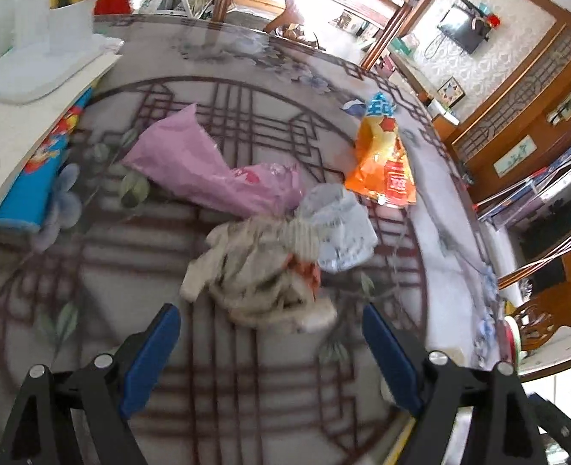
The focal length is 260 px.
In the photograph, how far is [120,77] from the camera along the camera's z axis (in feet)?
0.749

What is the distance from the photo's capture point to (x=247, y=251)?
0.446 ft

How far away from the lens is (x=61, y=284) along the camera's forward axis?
5.04 inches

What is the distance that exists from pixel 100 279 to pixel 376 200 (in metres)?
0.276

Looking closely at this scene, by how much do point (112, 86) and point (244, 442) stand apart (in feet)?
1.191

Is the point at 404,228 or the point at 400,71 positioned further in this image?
the point at 400,71

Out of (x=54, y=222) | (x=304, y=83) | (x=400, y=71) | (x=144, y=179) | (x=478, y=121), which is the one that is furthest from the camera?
(x=400, y=71)

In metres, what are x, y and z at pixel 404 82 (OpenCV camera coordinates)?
(1.347, -1.664, 2.371)

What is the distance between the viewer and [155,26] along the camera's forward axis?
12.20 inches

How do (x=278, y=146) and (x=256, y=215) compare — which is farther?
(x=278, y=146)

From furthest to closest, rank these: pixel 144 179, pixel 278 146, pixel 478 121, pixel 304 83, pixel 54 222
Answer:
pixel 478 121 → pixel 304 83 → pixel 278 146 → pixel 144 179 → pixel 54 222

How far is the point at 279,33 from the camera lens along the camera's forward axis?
0.458 m

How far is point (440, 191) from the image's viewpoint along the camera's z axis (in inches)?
14.52

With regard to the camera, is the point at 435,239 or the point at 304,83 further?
the point at 304,83

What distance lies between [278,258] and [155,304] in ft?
0.294

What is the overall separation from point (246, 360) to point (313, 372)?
2.01 inches

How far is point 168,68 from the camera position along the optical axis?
263 mm

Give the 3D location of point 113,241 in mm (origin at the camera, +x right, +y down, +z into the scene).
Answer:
(-122, 6, 158)

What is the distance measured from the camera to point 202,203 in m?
0.193

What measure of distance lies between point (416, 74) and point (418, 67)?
40.3 cm

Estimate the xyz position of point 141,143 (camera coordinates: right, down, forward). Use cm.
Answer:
(-10.8, -6.8, 16.9)

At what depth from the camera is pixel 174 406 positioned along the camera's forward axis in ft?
0.418

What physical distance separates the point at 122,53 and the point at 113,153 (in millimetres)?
208
